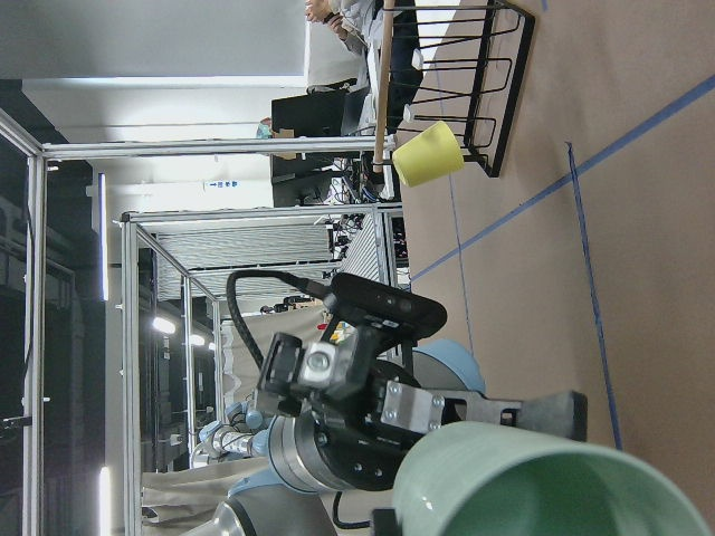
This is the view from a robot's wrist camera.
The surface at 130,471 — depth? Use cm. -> 168.3 cm
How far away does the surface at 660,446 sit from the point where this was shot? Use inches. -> 18.9 in
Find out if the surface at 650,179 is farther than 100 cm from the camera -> No
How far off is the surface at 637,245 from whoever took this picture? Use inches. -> 19.3 in
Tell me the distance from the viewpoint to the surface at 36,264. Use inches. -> 47.3 in
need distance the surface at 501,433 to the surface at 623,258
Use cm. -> 41.1 cm
